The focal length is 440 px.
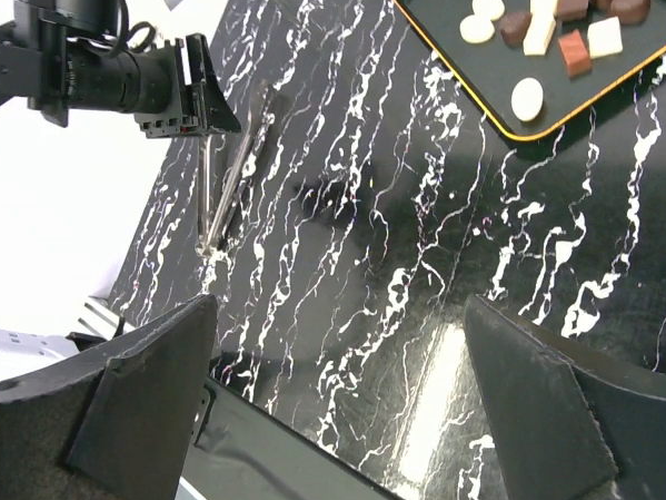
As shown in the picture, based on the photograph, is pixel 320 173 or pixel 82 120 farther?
pixel 82 120

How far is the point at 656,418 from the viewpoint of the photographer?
58 mm

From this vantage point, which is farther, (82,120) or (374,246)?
(82,120)

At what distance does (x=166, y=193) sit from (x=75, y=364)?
0.716m

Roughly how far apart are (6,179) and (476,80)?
70.0 cm

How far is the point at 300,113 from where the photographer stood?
0.613 meters

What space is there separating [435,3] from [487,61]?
0.125 m

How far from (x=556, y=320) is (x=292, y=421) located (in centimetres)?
29.3

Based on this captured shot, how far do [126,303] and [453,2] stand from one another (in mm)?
662

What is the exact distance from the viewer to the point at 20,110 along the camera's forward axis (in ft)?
2.202

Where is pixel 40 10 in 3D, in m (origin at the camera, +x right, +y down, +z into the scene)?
(-0.222, -0.182, 0.332)

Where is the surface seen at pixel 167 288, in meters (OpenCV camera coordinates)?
(-0.256, 0.060, 0.679)

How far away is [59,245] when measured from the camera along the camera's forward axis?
75.7 cm

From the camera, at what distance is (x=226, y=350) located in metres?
0.571

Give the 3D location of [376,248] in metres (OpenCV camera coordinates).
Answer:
(0.048, -0.001, 0.480)

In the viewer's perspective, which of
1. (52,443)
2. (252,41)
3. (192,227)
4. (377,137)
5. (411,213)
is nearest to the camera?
(52,443)

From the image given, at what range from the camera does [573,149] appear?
1.274ft

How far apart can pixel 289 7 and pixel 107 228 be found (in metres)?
0.507

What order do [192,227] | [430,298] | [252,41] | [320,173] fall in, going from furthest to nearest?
[252,41] > [192,227] > [320,173] > [430,298]

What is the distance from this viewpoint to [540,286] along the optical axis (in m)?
0.373

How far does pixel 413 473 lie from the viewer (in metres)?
0.393

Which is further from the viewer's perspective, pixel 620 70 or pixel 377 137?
pixel 377 137

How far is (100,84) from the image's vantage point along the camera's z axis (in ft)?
1.240
